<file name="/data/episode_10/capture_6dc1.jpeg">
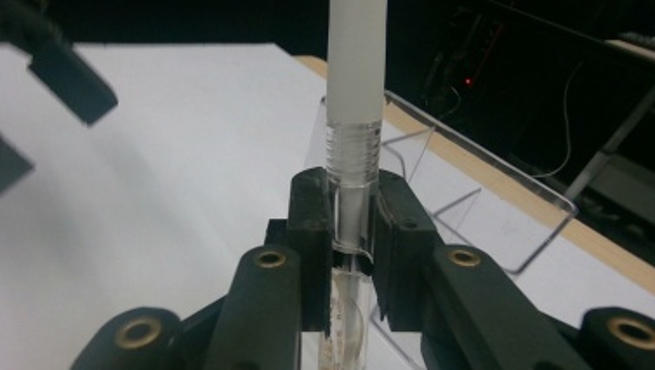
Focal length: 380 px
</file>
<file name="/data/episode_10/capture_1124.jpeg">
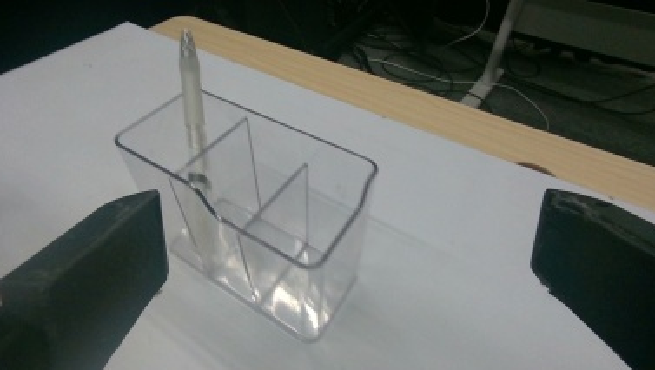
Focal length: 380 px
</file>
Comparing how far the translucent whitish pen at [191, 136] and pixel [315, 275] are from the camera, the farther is the translucent whitish pen at [191, 136].
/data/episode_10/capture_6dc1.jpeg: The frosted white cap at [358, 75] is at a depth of 8.8 centimeters.
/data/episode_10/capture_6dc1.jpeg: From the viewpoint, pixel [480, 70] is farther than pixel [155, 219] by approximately 153.0 centimeters.
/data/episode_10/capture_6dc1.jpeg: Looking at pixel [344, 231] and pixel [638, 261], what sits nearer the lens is pixel [344, 231].
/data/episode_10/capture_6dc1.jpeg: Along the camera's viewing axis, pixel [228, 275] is 22.2 centimeters out.
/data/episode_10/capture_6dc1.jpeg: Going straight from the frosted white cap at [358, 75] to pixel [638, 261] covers 43.9 centimeters.
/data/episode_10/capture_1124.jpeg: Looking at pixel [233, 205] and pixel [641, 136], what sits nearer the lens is pixel [233, 205].
